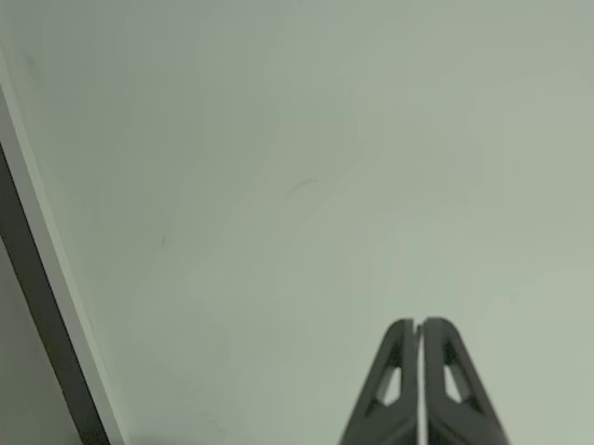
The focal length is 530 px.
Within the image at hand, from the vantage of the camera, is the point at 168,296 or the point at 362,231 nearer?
the point at 362,231

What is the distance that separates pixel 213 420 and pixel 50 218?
35.1 cm

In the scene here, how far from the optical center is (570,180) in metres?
0.56

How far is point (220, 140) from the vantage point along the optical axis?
62.6 cm

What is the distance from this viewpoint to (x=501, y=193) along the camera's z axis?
1.896 feet

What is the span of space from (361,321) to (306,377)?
0.406 feet

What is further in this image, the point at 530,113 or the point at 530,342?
the point at 530,342

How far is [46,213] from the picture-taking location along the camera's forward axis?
2.302ft

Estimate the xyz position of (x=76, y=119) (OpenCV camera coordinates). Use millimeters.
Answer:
(-237, -111, 654)

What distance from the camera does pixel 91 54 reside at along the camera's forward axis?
24.49 inches

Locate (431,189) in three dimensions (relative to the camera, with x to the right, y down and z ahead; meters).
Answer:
(0.153, -0.039, 0.593)

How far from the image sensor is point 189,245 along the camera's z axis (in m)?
0.68

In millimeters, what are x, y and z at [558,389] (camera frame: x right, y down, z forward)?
(360, 229, 657)

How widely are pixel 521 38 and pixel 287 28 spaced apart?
0.769 ft

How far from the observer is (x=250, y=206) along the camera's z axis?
648 mm

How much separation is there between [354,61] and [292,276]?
264 mm

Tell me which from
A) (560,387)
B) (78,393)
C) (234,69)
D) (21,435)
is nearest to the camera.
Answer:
(234,69)

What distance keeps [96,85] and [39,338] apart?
0.36 metres

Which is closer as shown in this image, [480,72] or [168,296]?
[480,72]

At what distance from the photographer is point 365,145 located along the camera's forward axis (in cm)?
59.2

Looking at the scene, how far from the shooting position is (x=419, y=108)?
22.24 inches

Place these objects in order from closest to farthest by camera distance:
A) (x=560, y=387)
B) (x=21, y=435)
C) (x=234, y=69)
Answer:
(x=234, y=69), (x=560, y=387), (x=21, y=435)

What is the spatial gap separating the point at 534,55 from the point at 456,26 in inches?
3.32
